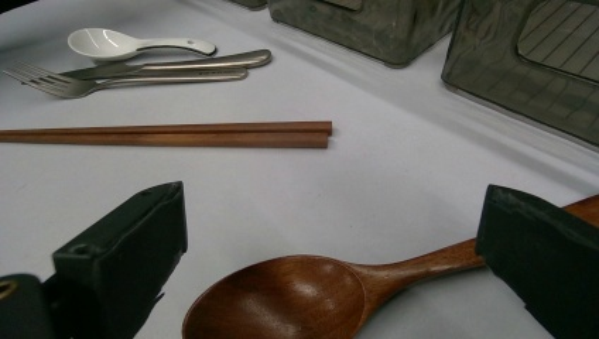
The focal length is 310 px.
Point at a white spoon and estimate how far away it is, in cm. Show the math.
Position in the image: (101, 44)
Edge pixels: (69, 44), (212, 44)
Apparent size = 212 - 69 = 143 px
True size: about 12.8 cm
Distance = focal length * true size / apparent size = 310 * 12.8 / 143 = 27.7 cm
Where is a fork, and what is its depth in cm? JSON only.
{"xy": [67, 88], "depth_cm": 25.3}
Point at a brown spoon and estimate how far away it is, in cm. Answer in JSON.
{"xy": [300, 297], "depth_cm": 11.3}
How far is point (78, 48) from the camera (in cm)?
26.5
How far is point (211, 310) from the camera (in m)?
0.11
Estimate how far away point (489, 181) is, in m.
0.14
